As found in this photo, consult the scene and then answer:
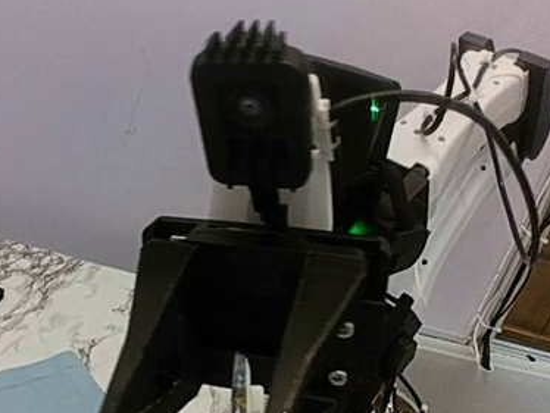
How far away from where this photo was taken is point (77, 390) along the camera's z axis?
411 mm

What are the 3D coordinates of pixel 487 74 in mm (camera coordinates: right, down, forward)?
(183, -116, 394)

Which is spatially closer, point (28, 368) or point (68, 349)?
point (28, 368)

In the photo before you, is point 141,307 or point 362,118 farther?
point 362,118

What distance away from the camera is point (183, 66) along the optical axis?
602mm

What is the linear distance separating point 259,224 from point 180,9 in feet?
1.523

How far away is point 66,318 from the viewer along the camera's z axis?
505 millimetres

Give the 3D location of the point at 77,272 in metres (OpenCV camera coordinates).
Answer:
(-0.253, 0.082, 0.596)

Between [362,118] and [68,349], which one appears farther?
[68,349]

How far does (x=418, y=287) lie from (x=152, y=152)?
38.7cm

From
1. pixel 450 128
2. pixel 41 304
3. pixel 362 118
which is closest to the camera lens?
pixel 362 118

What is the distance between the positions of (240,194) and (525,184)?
1.270 feet

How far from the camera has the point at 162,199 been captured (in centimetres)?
65.9

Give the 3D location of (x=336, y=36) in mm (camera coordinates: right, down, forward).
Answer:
(76, -208, 582)

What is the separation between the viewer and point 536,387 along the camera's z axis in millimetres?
639

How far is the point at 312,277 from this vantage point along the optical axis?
168 mm

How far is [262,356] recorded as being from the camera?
19.3cm

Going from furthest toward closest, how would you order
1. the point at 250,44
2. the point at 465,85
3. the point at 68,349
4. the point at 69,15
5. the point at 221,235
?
the point at 69,15 → the point at 68,349 → the point at 465,85 → the point at 221,235 → the point at 250,44

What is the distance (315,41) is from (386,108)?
37.7 cm

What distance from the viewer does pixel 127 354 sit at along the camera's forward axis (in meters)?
0.141

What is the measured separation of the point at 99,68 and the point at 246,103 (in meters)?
0.520

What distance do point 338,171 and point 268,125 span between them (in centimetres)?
9.3

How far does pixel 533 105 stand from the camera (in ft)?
1.314
